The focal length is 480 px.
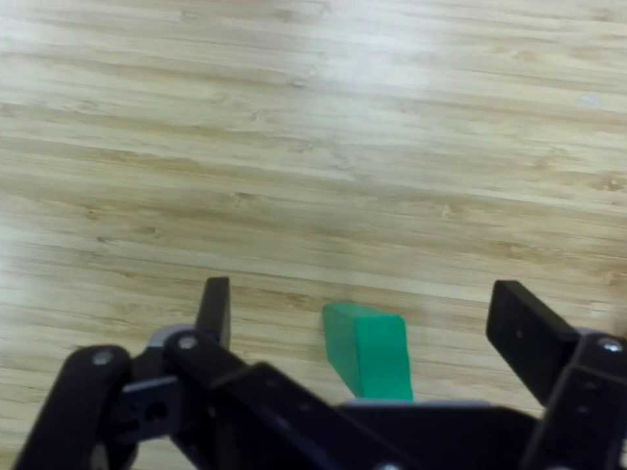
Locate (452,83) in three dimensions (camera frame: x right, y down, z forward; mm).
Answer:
(71, -78, 255)

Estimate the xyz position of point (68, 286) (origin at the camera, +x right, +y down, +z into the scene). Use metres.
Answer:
(-0.123, 0.026, 0.231)

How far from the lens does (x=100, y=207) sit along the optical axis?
9.24 inches

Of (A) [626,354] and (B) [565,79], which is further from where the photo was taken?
(B) [565,79]

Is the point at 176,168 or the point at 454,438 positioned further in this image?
the point at 176,168

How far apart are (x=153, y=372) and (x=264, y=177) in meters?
0.147

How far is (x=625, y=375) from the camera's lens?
0.348ft

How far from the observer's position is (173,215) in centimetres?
23.8

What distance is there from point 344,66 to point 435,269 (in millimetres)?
114

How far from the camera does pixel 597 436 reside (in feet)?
0.271

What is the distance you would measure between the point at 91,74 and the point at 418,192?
179mm

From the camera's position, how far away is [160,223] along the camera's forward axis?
9.32 inches

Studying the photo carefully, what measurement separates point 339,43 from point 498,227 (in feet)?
0.408

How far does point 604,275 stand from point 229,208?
190mm

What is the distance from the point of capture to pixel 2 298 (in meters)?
0.228

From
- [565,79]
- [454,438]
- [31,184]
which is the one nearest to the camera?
[454,438]

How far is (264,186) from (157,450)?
0.141m

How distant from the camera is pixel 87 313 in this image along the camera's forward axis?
231mm

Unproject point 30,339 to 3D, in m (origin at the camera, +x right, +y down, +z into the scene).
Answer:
(-0.141, 0.052, 0.228)

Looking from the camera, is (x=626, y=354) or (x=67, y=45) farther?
(x=67, y=45)

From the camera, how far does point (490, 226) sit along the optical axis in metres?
0.250

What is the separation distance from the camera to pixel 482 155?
0.829 ft

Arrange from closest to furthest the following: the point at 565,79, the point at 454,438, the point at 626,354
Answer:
the point at 454,438 < the point at 626,354 < the point at 565,79
